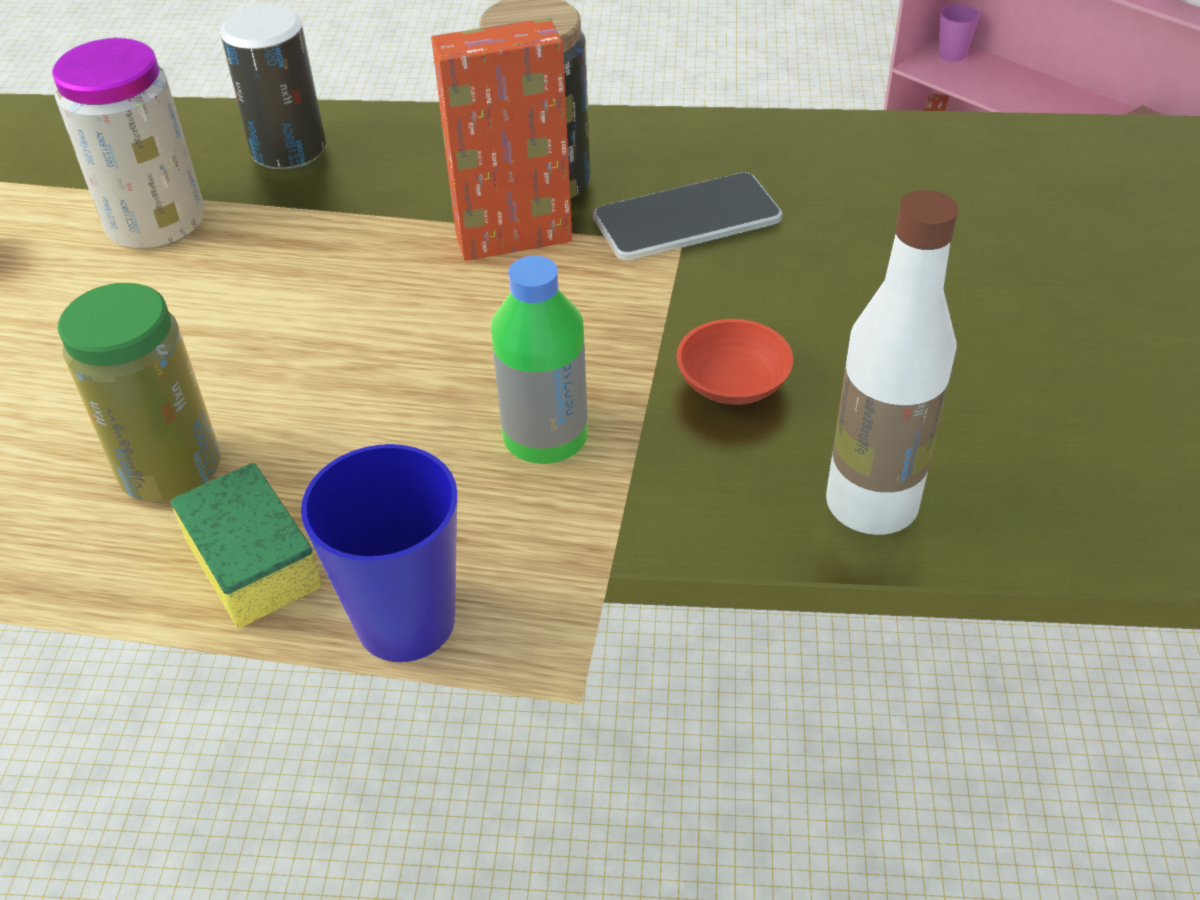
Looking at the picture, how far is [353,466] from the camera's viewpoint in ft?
2.424

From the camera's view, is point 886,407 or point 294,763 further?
point 294,763

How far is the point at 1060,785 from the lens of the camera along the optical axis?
1.678m

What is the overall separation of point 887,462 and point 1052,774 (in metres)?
1.081

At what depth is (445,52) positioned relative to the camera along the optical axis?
2.995 ft

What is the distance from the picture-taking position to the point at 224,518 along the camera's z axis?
0.798 meters

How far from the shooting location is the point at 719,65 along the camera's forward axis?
2935 millimetres

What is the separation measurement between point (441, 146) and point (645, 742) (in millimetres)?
905

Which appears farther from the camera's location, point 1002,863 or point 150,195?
point 1002,863

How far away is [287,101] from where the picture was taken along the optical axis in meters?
1.080

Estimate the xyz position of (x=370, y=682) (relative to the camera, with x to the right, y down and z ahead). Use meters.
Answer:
(-0.319, 0.323, 1.812)

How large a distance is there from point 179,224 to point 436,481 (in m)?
0.440

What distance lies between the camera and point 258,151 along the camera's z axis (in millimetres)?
1117

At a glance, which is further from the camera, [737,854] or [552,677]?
[737,854]

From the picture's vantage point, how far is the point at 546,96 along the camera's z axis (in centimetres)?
94.7

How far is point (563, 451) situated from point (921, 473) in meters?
0.234

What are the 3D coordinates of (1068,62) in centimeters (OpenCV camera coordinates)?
(83.8, -69.3, 232.9)
